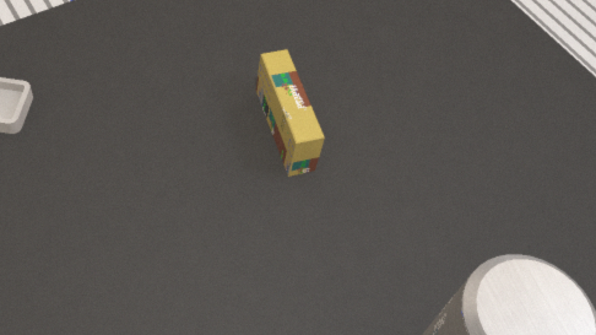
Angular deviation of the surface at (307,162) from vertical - 0 degrees
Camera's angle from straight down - 33 degrees
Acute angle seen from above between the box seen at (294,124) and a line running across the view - 71 degrees
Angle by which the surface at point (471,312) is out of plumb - 46 degrees
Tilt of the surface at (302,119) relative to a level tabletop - 0 degrees
